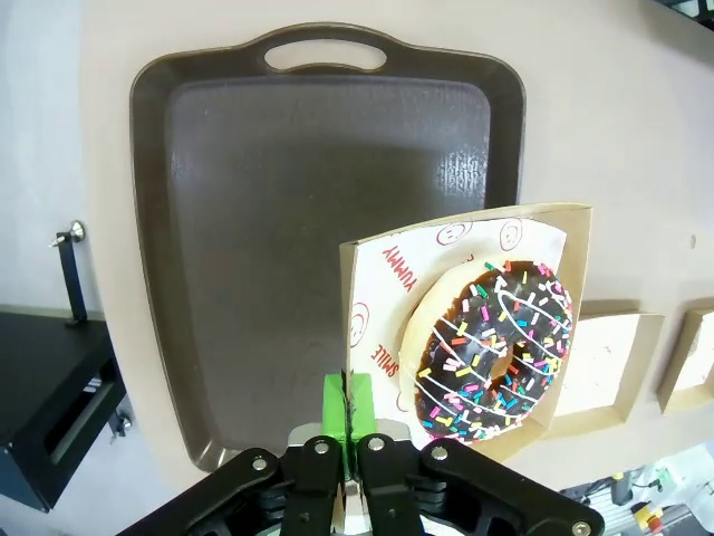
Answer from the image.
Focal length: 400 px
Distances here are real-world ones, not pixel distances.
distance from the spot at pixel <693, 192> to the spot at pixel <468, 229>: 35.4cm
farther target (the spot at pixel <331, 467>, the spot at pixel <253, 39>): The spot at pixel <253, 39>
spatial distance the spot at pixel <69, 194> to the spot at pixel <475, 309>: 136.1cm
